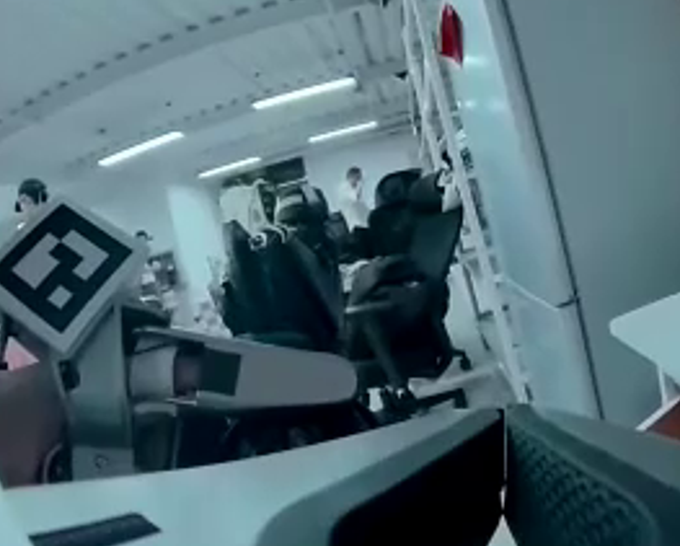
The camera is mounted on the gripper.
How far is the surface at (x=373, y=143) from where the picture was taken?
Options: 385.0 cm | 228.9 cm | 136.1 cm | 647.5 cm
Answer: 385.0 cm
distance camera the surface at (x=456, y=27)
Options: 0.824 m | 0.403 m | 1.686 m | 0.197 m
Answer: 0.824 m
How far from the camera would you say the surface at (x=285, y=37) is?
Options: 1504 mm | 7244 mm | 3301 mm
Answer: 3301 mm
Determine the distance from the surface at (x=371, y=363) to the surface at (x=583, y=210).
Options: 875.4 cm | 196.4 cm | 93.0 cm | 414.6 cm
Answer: 93.0 cm
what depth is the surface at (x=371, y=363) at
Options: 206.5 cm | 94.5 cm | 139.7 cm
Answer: 139.7 cm
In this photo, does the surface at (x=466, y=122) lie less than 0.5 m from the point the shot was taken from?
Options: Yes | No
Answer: No
